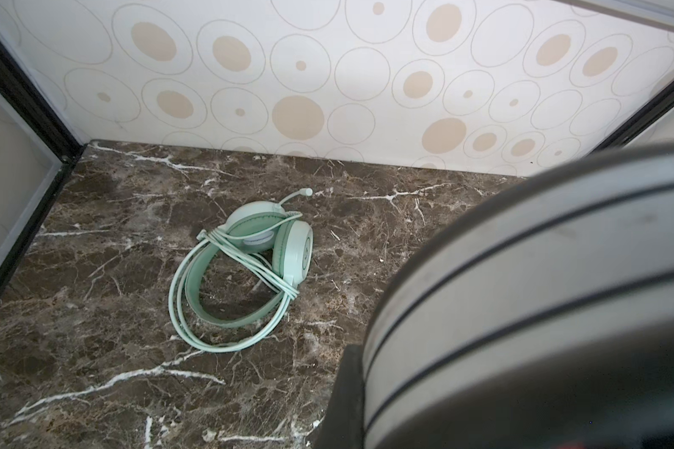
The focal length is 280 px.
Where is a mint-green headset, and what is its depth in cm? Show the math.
Pixel: (259, 227)
Edge pixels: (198, 234), (297, 295)
Apparent span = √((297 - 198)² + (295 - 234)²) = 116 px
True span ≈ 19.4 cm
Distance = focal length × true span / apparent span = 280 × 19.4 / 116 = 46.8 cm
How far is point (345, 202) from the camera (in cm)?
62.0
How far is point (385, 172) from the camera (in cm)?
69.5
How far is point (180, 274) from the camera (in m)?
0.435
